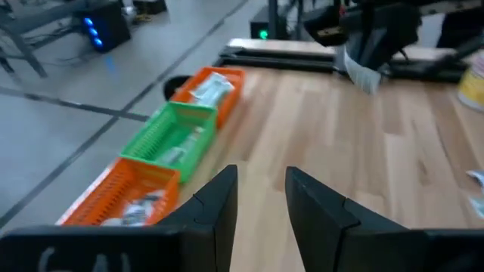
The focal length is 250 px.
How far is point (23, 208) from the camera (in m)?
1.440
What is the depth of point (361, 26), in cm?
26.8
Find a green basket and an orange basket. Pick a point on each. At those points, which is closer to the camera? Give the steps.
Green basket: at (172, 123), depth ≈ 49.1 cm
Orange basket: at (134, 177), depth ≈ 40.1 cm
Depths: 40.1 < 49.1
Closer to the camera: orange basket
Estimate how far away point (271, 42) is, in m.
0.775
